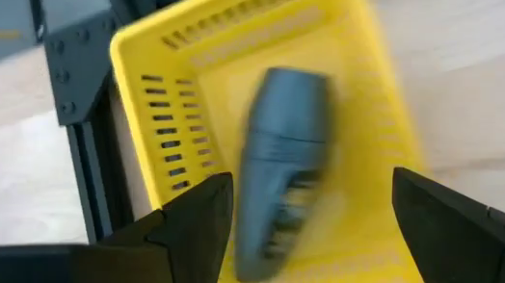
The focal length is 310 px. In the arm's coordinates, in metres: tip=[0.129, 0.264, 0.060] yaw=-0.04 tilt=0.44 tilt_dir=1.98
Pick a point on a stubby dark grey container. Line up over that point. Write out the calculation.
Stubby dark grey container: at (284, 150)
Going straight down, the gripper lands at: (319, 169)
Gap right in the picture ≈ -0.015 m
Gap up in the picture ≈ 0.009 m
Picture right, in the arm's axes = (cos(yaw), sin(yaw)) = (cos(-0.04), sin(-0.04)) = (0.999, -0.040)
Picture up, in the arm's axes = (-sin(yaw), cos(yaw)) = (0.040, 0.999)
Move = gap right * picture right + gap up * picture up = -0.015 * (0.999, -0.040) + 0.009 * (0.040, 0.999) = (-0.015, 0.010) m
New position = tip + move = (0.129, 0.264) + (-0.015, 0.010) = (0.114, 0.274) m
Length of the move = sqrt((-0.015)^2 + 0.010^2) = 0.018 m
Already lined up (within 0.02 m)? 0.018 < 0.02, so yes
